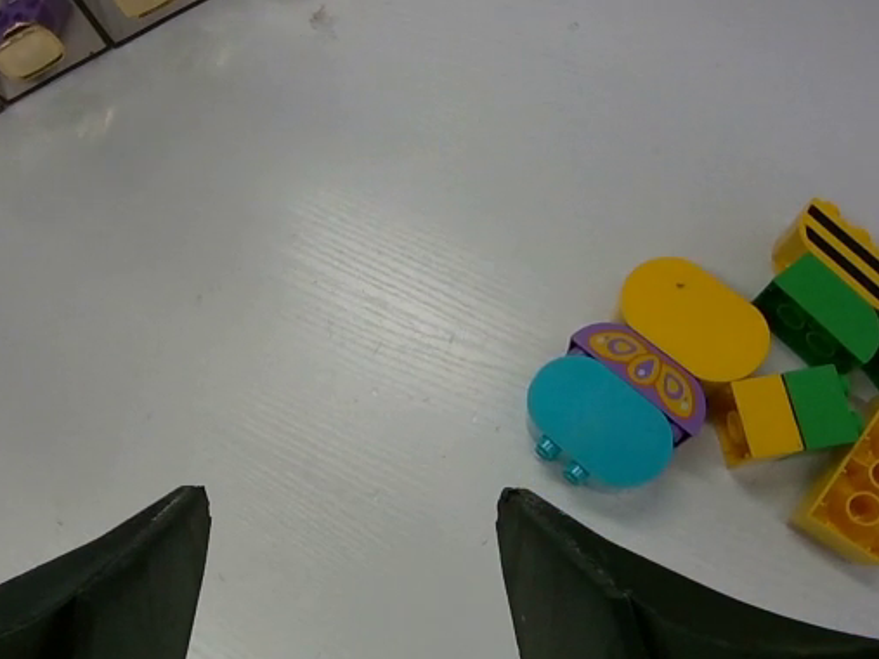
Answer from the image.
[request] Would a 6 inches advance of the gripper push its fingertips past the spot where they're even with the purple lego at (673, 391)?
[reply] yep
[request] Image-frame direction for moving the small yellow plastic brick at (749, 410) into line with the gripper: left or right?
[reply] left
[request] I need the purple lego at (673, 391) lined up with the gripper without moving the gripper. Should I move it left or right, as it appears in the image?
[reply] left
